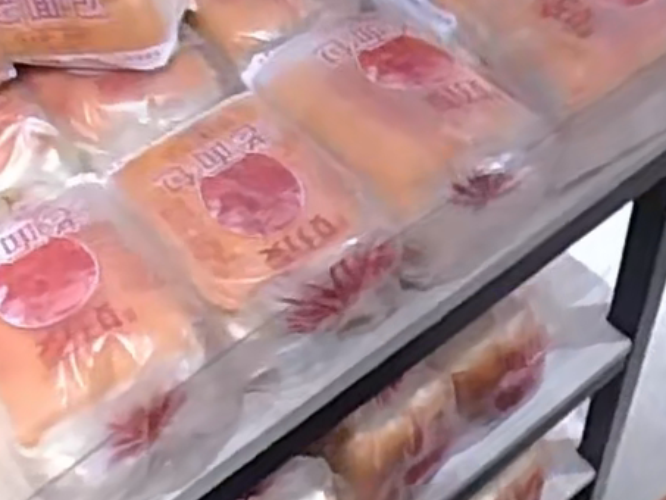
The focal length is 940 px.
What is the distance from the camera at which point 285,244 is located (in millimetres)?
616

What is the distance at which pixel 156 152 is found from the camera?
27.03 inches

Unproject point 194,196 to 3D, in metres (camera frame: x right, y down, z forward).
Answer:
(-0.094, -0.037, 0.645)

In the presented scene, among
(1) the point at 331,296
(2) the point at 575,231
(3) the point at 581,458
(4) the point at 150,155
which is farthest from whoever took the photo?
(3) the point at 581,458

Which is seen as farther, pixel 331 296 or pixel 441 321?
pixel 441 321

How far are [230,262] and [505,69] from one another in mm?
241

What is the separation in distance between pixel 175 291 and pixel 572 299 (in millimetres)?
664

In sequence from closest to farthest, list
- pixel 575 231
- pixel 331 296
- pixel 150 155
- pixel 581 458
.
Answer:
1. pixel 331 296
2. pixel 150 155
3. pixel 575 231
4. pixel 581 458

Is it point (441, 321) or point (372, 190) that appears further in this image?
point (441, 321)

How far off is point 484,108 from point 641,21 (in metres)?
0.148

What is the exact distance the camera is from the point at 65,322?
1.832 ft

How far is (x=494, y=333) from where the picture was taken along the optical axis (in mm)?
898

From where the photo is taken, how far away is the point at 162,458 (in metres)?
0.607

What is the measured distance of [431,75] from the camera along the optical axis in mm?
651

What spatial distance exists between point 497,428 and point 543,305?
0.170m

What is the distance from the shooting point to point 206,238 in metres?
0.626

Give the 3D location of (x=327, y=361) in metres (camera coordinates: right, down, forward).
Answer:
(-0.004, 0.080, 0.676)

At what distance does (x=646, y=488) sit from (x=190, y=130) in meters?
1.104

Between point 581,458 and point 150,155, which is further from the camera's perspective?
point 581,458

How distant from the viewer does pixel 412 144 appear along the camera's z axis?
0.632 m

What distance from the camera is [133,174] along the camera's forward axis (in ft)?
2.229

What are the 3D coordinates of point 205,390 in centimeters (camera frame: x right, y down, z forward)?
(-8.0, 8.8, 59.3)

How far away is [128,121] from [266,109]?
102 millimetres
